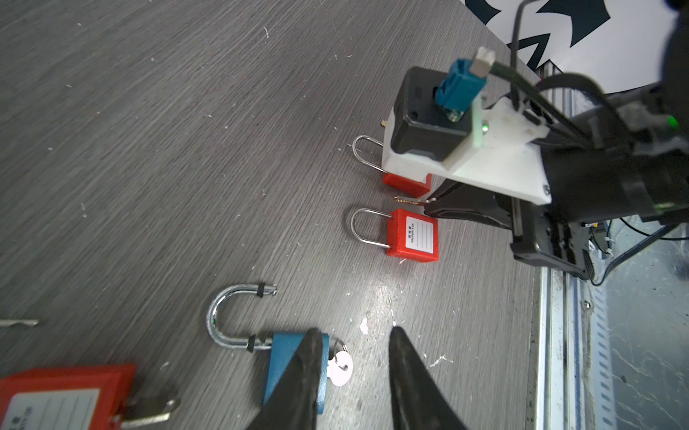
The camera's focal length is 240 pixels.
At its longest, the small red plastic padlock located at (412, 229) measures roughly 3.3 inches.
The steel shackle located at (252, 344) lies at a distance from the small red plastic padlock located at (412, 229) of about 5.9 inches.
